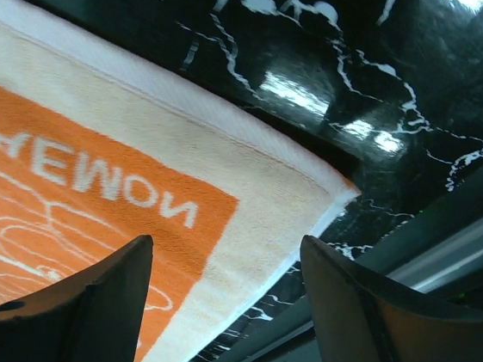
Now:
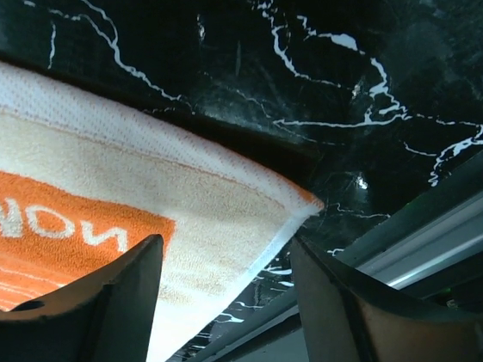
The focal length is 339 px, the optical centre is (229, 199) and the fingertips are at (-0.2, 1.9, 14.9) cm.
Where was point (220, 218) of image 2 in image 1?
[275, 201]
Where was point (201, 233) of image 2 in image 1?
[257, 214]
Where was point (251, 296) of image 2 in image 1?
[285, 289]
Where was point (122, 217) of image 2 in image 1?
[198, 192]
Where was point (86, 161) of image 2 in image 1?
[188, 140]
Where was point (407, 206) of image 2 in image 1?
[429, 211]
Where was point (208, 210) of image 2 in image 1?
[268, 192]
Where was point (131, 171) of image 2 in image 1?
[217, 152]
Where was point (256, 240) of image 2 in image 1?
[300, 225]
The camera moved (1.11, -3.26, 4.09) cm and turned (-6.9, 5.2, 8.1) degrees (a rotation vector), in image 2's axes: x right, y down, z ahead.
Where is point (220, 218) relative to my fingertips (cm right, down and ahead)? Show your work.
Match in image 1: (275, 201)
Lens distortion: small
Corrected for the turn = (275, 201) rotated by (6.9, -5.2, -8.1) degrees = (241, 156)
Shift in y = 156 - 218 = -62 px
Pixels from centre = 156 - 199 = -43 px
Depth = (focal length × move down - pixels from centre × move ahead) / shift = (339 × (-3.26) - (-43) × 4.09) / (-62) = (-1105.14 - (-175.87)) / (-62) = -929.27 / (-62) = 15.0 cm
Right of the camera = (x - centre x) × depth / focal length = (220 - 229) × 15.0 / 339 = -0.4 cm
Down from the camera = (y - centre y) × depth / focal length = (218 - 199) × 15.0 / 339 = 0.8 cm
Offset = (right, down, depth) - fingertips = (-0.4, 0.8, 15.0) - (-0.2, 1.9, 14.9) = (-0.2, -1.1, 0.1) cm
Between the fingers? maybe
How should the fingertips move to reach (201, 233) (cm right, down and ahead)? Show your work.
Match in image 1: (257, 214)
Lens distortion: small
Corrected for the turn = (257, 214) rotated by (6.9, -5.2, -8.1) degrees = (225, 171)
Shift in y = 171 - 233 = -62 px
Pixels from centre = 171 - 199 = -28 px
Depth = (focal length × move down - pixels from centre × move ahead) / shift = (339 × (-3.26) - (-28) × 4.09) / (-62) = (-1105.14 - (-114.52)) / (-62) = -990.62 / (-62) = 16.0 cm
Right of the camera = (x - centre x) × depth / focal length = (201 - 229) × 16.0 / 339 = -1.3 cm
Down from the camera = (y - centre y) × depth / focal length = (233 - 199) × 16.0 / 339 = 1.6 cm
Offset = (right, down, depth) - fingertips = (-1.3, 1.6, 16.0) - (-0.2, 1.9, 14.9) = (-1.1, -0.3, 1.1) cm
Between the fingers? maybe
